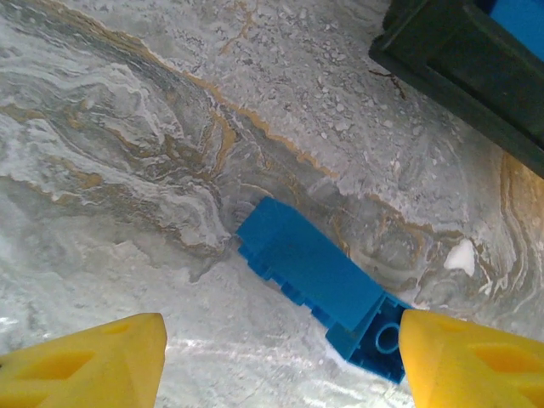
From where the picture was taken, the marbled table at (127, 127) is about 4.5 inches away.
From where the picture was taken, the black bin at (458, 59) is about 4.3 inches away.
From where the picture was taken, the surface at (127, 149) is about 4.6 inches away.
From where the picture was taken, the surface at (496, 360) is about 2.7 inches away.
